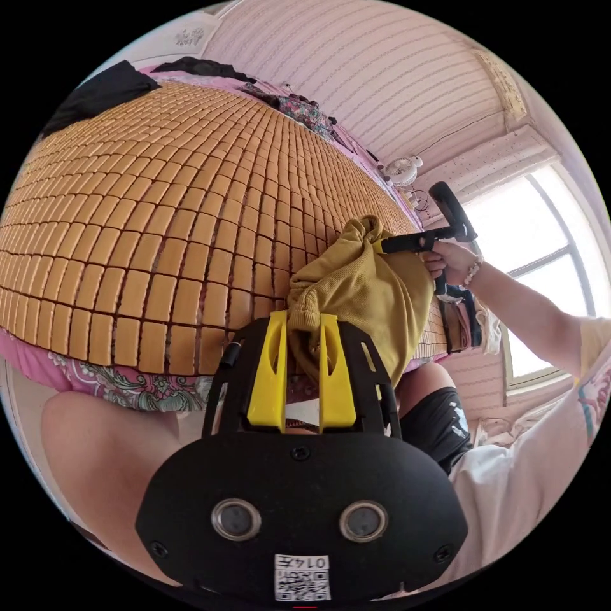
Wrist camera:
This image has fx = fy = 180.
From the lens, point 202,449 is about 4.1 cm away.
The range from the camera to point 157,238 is 10.2 cm.
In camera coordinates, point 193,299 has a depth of 11.2 cm.
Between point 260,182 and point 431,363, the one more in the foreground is point 260,182.
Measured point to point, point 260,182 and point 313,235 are 9.9 cm apart.
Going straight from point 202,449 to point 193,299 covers 10.0 cm.
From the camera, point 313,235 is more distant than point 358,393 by 15.4 cm.
